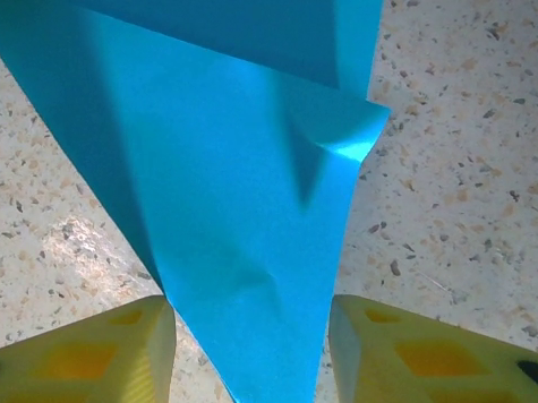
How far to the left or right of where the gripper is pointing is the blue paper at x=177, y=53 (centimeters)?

Looks like 2.1 cm left.

